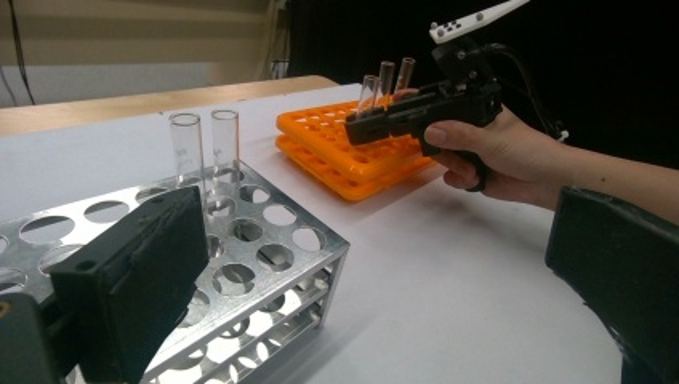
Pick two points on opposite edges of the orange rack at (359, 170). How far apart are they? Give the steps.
Physical size ≈ 13.6 cm
Opposite edges: (296, 110), (398, 182)
Size in pixels = √((398 - 296)² + (182 - 110)²) = 125 px
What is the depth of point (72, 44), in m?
1.268
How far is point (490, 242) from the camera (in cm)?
34.9
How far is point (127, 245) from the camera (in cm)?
6.2
